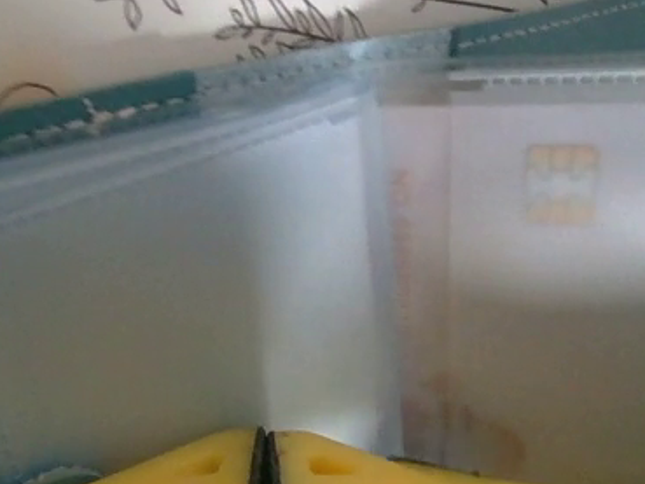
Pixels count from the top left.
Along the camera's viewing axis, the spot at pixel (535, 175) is 4 in out.
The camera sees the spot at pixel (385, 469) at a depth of 3 in.
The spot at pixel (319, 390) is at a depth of 4 in.
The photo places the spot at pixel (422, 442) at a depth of 5 in.
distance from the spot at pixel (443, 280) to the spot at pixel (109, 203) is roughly 2 in
